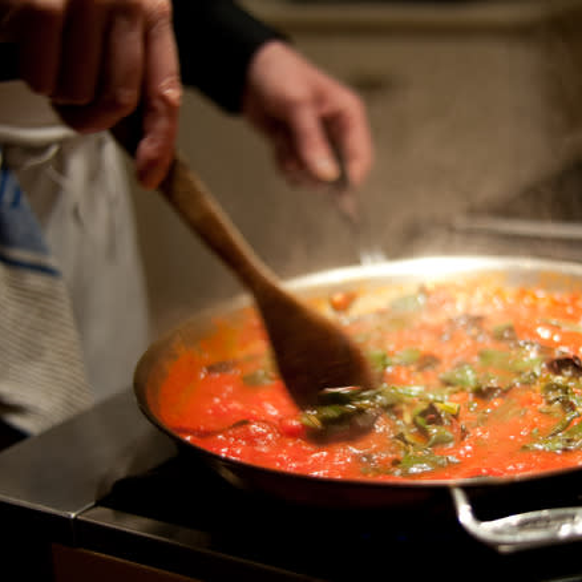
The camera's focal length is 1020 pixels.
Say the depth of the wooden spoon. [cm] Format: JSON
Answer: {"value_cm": 63.1}
